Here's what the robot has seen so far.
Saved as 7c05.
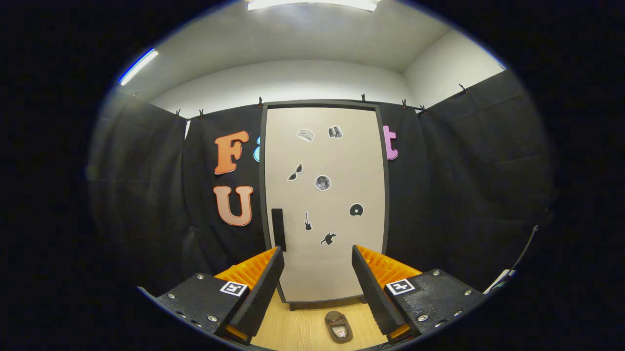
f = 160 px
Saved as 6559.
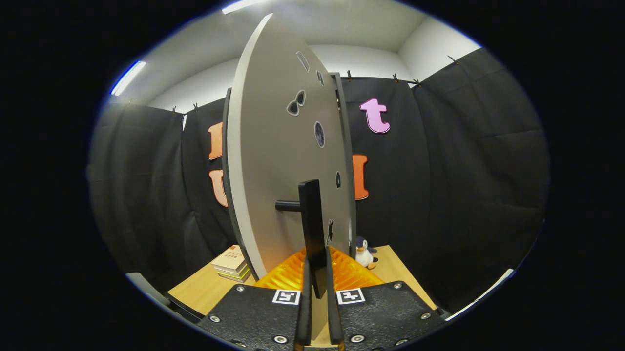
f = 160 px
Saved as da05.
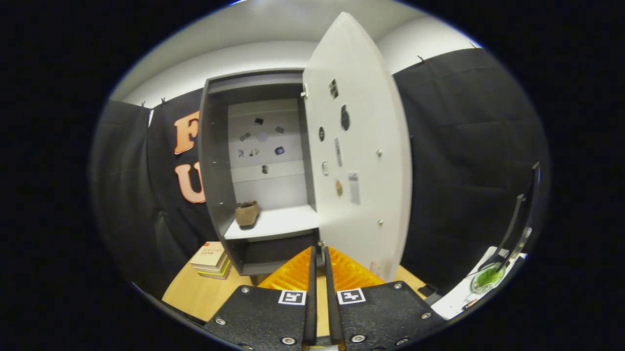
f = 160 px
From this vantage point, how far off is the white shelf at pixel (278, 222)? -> 56 cm
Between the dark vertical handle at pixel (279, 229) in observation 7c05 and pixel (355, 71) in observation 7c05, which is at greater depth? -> pixel (355, 71) in observation 7c05
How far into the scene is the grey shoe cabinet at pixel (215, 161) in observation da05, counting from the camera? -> 48 cm
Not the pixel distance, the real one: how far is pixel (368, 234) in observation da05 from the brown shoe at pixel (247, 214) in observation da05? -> 40 cm
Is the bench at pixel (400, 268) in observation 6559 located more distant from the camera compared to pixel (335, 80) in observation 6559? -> yes
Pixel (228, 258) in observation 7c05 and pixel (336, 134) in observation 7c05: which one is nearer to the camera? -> pixel (336, 134) in observation 7c05
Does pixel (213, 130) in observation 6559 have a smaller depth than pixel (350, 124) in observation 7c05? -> no
